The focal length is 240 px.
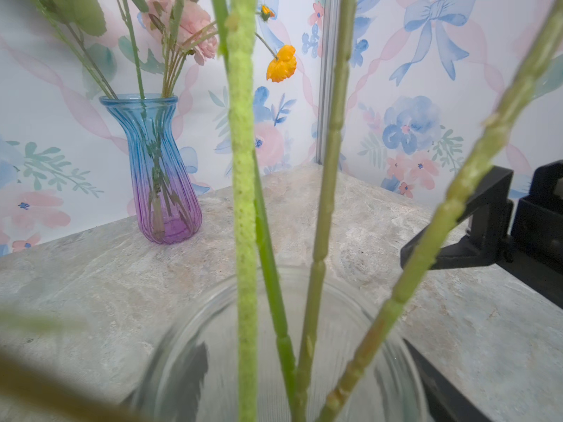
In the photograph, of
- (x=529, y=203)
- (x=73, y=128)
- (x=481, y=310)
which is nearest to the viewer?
(x=529, y=203)

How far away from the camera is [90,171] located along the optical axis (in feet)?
1.58

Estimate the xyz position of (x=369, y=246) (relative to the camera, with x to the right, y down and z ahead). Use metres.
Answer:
(0.161, 0.061, 0.418)

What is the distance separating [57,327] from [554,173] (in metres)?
0.48

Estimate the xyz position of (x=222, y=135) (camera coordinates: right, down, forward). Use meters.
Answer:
(-0.150, -0.182, 0.625)

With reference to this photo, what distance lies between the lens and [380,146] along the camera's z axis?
0.69m

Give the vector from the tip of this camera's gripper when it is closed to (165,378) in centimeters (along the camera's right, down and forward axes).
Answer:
(-4.0, -0.6, -2.0)

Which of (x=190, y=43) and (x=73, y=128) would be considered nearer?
(x=190, y=43)

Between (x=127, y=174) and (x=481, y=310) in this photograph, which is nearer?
(x=481, y=310)

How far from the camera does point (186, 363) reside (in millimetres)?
82

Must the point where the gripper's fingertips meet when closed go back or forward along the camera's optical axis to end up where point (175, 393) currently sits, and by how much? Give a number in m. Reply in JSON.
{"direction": "back", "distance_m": 0.017}

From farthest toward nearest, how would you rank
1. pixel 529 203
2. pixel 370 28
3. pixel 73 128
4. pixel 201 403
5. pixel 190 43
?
pixel 370 28
pixel 73 128
pixel 190 43
pixel 529 203
pixel 201 403

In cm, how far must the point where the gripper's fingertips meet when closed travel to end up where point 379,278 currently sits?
30.3

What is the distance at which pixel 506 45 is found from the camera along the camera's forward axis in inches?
16.75

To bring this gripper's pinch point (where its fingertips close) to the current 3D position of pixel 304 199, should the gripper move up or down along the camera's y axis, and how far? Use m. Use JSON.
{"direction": "up", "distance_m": 0.079}

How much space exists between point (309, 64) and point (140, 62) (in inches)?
17.69

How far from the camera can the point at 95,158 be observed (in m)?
0.48

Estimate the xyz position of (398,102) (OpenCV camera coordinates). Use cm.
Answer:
(31.0, -26.9, 61.3)

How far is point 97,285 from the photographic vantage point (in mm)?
358

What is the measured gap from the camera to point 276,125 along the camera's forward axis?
0.71 metres

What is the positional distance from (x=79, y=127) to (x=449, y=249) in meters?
0.59

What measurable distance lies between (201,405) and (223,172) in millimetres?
621

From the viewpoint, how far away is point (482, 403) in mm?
214

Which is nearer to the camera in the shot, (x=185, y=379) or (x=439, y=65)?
(x=185, y=379)

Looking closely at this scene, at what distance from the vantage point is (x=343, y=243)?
0.43m

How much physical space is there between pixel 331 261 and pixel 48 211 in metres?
0.53

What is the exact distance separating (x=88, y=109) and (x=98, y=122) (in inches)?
0.91
